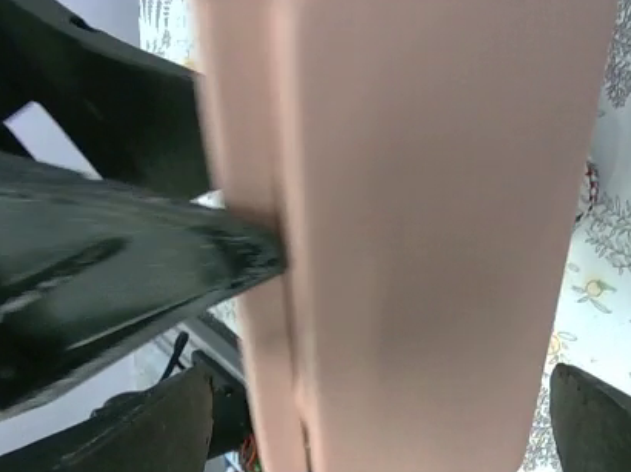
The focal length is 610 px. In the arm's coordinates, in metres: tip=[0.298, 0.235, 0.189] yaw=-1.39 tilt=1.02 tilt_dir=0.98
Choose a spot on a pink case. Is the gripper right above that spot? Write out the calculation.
Pink case: pixel (411, 89)
Going straight down, the gripper lands at: (414, 371)
Offset right in the image ~ 0.018 m
Offset up in the image ~ 0.067 m
Image right, in the arm's axes = (cos(yaw), sin(yaw)) = (cos(-1.39), sin(-1.39)) = (0.180, -0.984)
Image up, in the arm's axes = (-sin(yaw), cos(yaw)) = (0.984, 0.180)
Move = offset right * image right + offset up * image up = 0.018 * (0.180, -0.984) + 0.067 * (0.984, 0.180) = (0.069, -0.006) m
Target = tip + move = (0.298, 0.235) + (0.069, -0.006) = (0.367, 0.229) m
Length of the move = sqrt(0.069**2 + (-0.006)**2) = 0.069 m
Lined up (within 0.02 m)? 0.069 >= 0.02, so no
